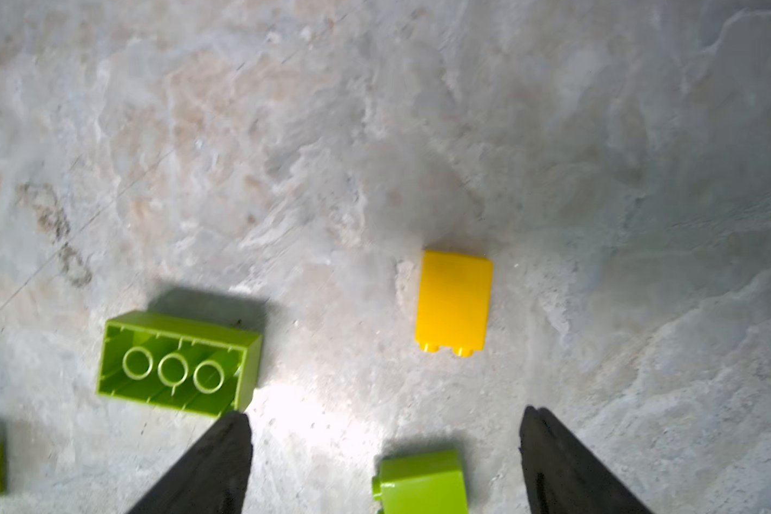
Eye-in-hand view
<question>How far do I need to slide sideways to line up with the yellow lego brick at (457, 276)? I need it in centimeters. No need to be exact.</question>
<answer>Right 3 centimeters</answer>
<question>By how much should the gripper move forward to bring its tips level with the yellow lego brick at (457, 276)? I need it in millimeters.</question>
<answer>76 millimeters</answer>
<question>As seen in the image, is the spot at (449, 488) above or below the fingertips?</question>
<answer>Below</answer>
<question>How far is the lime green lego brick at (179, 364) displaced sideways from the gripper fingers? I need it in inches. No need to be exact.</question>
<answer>Left 4 inches</answer>
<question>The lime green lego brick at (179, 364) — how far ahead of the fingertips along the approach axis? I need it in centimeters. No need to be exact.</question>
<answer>6 centimeters</answer>
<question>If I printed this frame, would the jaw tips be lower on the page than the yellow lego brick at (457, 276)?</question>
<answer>Yes</answer>
